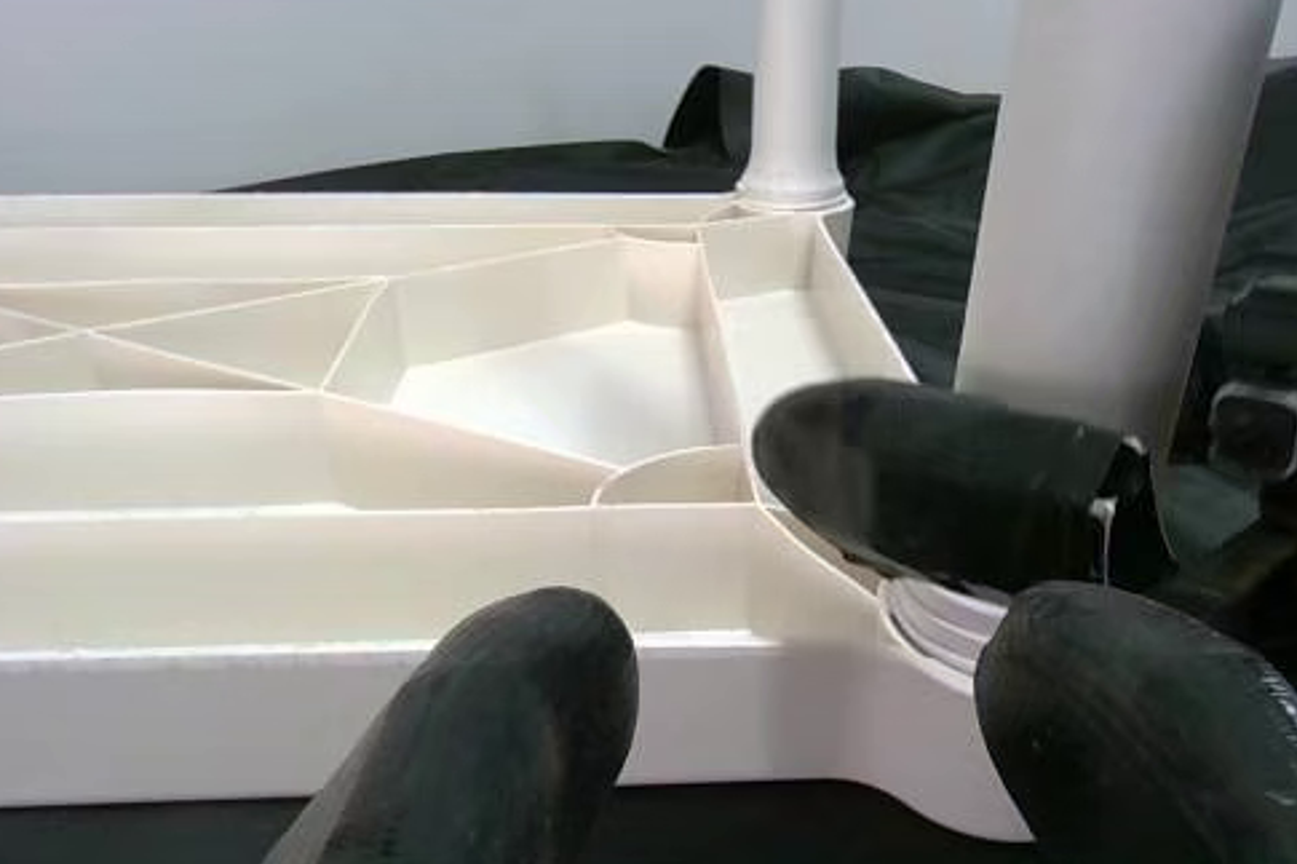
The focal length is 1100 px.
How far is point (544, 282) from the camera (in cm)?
36.0
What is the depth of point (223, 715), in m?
0.191
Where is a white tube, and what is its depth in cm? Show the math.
Location: (1145, 28)
Edge pixels: (998, 134), (1231, 193)
Size in pixels = √((1231 - 998)² + (193 - 134)²) = 240 px
Physical size ≈ 3.2 cm
Depth = focal length × physical size / size in pixels = 1100 × 3.2 / 240 = 14.7 cm
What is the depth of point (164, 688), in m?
0.188
